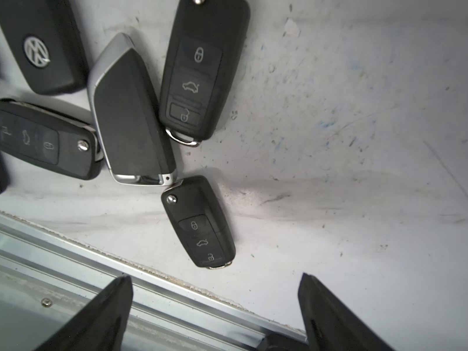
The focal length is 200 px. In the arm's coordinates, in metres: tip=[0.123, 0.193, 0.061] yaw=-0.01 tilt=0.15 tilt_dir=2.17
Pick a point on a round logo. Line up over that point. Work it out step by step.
Round logo: pixel (35, 50)
Spot straight below the gripper: (222, 241)
Offset right in the picture ≈ -0.095 m
Offset up in the picture ≈ 0.101 m
Picture right, in the arm's axes = (cos(yaw), sin(yaw)) = (cos(-0.01), sin(-0.01)) = (1.000, -0.010)
Picture up, in the arm's axes = (-sin(yaw), cos(yaw)) = (0.010, 1.000)
Move = offset right · picture right + offset up · picture up = -0.095 · (1.000, -0.010) + 0.101 · (0.010, 1.000) = (-0.094, 0.102) m
Target = tip + move = (0.123, 0.193) + (-0.094, 0.102) = (0.029, 0.295) m
Length of the move = √((-0.094)² + 0.102²) = 0.139 m
Already lined up (within 0.02 m)? 0.139 ≥ 0.02, so no
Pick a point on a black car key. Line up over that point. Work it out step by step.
Black car key: pixel (211, 23)
Spot straight below the gripper: (222, 241)
Offset right in the picture ≈ -0.007 m
Offset up in the picture ≈ 0.109 m
Picture right, in the arm's axes = (cos(yaw), sin(yaw)) = (cos(-0.01), sin(-0.01)) = (1.000, -0.010)
Picture up, in the arm's axes = (-sin(yaw), cos(yaw)) = (0.010, 1.000)
Move = offset right · picture right + offset up · picture up = -0.007 · (1.000, -0.010) + 0.109 · (0.010, 1.000) = (-0.006, 0.109) m
Target = tip + move = (0.123, 0.193) + (-0.006, 0.109) = (0.117, 0.302) m
Length of the move = √((-0.006)² + 0.109²) = 0.109 m
Already lined up (within 0.02 m)? 0.109 ≥ 0.02, so no
